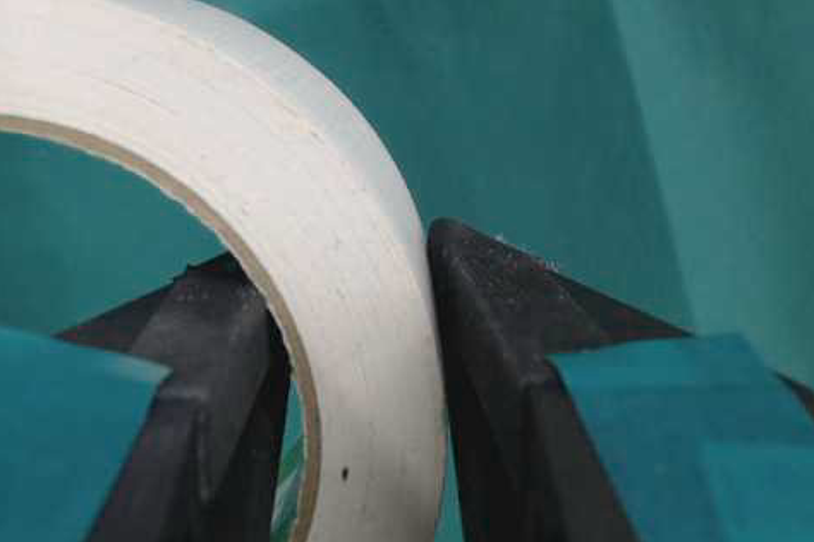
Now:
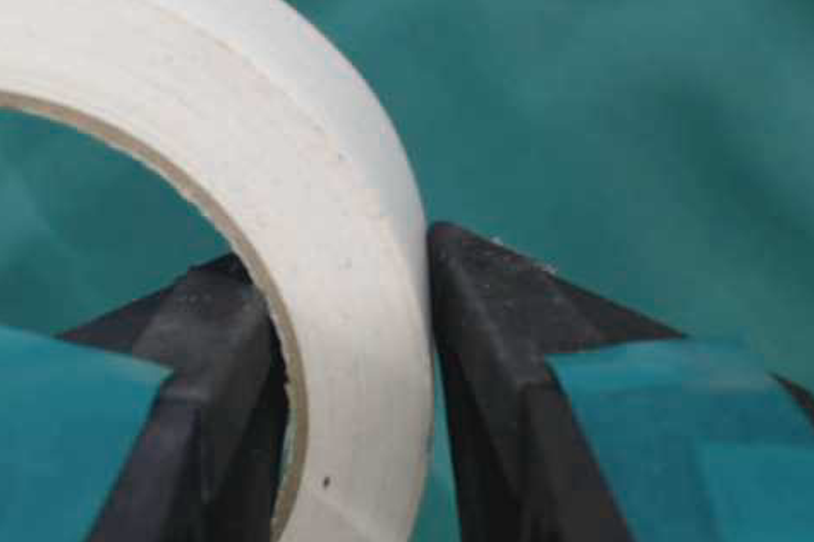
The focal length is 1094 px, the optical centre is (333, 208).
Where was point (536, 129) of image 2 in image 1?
out of view
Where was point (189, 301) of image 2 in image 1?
on the gripper
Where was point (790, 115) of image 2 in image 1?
out of view
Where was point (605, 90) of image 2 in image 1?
out of view
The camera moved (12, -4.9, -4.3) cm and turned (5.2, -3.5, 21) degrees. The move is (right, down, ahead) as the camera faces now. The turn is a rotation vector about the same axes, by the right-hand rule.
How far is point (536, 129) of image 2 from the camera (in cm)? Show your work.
Match in image 1: out of view, so can't triangulate
Depth ≈ 37.6 cm
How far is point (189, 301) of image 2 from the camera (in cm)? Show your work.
Match in image 1: it moves with the camera, so can't triangulate
Depth ≈ 11.2 cm
